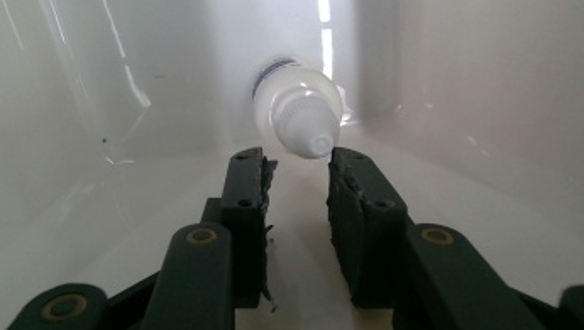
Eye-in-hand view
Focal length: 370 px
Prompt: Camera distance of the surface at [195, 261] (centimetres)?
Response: 6.4 cm

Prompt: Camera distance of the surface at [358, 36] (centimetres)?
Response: 17.1 cm

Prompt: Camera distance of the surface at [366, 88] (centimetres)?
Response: 17.9 cm

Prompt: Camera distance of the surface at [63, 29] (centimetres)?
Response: 15.1 cm

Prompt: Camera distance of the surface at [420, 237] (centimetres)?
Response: 7.3 cm

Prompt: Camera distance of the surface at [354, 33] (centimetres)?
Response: 17.0 cm

